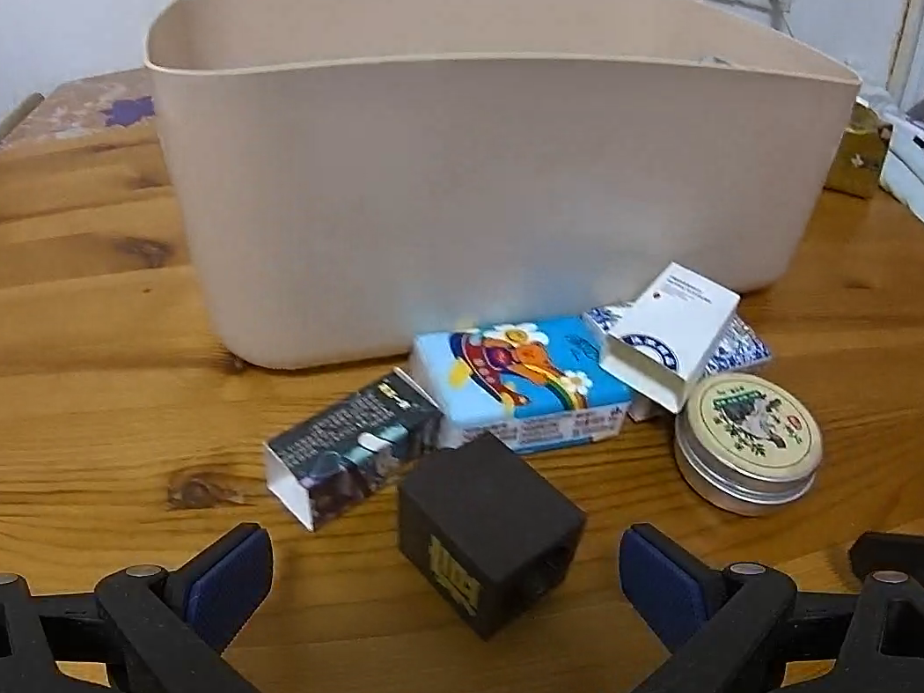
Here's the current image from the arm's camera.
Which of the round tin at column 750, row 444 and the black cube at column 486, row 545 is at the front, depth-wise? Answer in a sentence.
The black cube sits closer.

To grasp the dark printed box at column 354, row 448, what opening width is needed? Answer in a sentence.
I'd say 1.1 inches.

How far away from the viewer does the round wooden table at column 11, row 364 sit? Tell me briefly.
Somewhere near 9.4 inches.

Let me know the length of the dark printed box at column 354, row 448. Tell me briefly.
2.2 inches or so.

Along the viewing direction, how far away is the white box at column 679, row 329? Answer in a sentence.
The white box at column 679, row 329 sits about 8.4 inches away.

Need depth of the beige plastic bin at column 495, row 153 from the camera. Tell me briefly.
7.3 inches from the camera.

